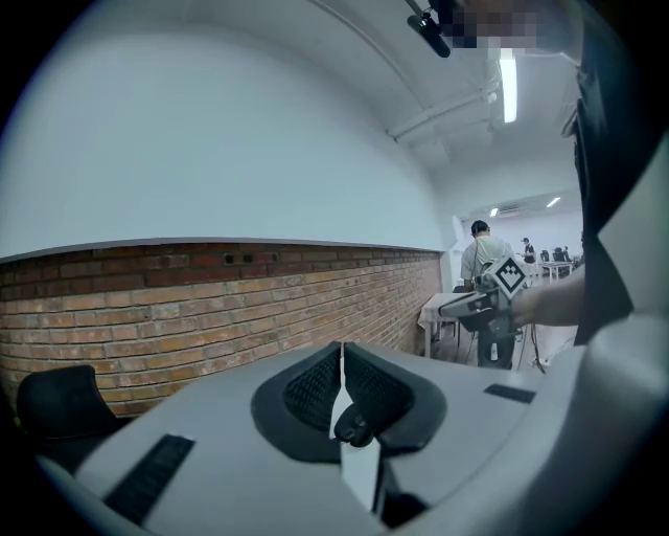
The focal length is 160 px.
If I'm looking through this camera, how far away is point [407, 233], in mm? 1402 mm from the camera.
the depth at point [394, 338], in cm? Looks like 134.6 cm.
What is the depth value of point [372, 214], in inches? About 40.3 in.
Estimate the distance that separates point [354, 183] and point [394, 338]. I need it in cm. Just about 133.9 cm.
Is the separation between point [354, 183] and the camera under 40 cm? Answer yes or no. No
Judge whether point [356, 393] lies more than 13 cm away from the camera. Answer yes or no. No
